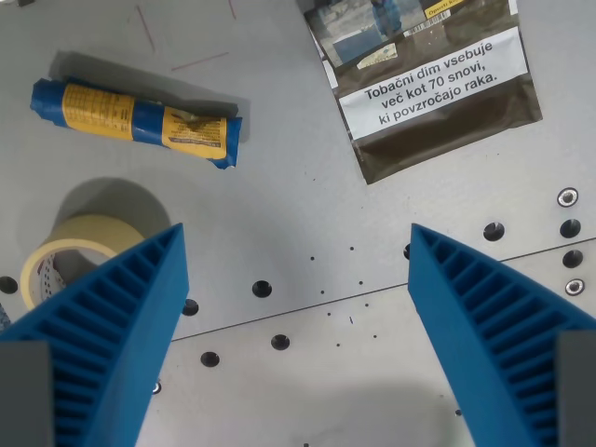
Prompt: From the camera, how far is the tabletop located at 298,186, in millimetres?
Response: 471 millimetres

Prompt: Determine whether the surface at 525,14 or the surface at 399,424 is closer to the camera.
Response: the surface at 525,14

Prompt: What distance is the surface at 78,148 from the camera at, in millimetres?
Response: 454 millimetres

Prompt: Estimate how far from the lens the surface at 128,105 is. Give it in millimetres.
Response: 413 millimetres

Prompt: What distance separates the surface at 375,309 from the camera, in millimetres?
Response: 522 millimetres

